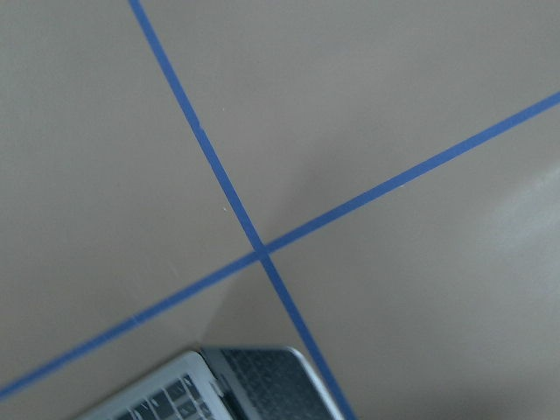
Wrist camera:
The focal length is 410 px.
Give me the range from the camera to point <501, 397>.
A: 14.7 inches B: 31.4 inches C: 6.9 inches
A
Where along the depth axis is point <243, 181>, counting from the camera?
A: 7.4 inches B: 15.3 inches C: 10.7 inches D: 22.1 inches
B
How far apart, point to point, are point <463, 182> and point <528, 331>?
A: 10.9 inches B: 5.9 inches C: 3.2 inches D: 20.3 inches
B
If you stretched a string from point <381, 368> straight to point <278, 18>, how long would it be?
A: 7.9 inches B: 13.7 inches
B
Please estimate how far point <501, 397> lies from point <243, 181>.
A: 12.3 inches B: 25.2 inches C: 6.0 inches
A
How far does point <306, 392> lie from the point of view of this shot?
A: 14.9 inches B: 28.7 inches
A
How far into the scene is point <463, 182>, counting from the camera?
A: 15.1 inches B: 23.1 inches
A
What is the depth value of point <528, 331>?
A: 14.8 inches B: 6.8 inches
A
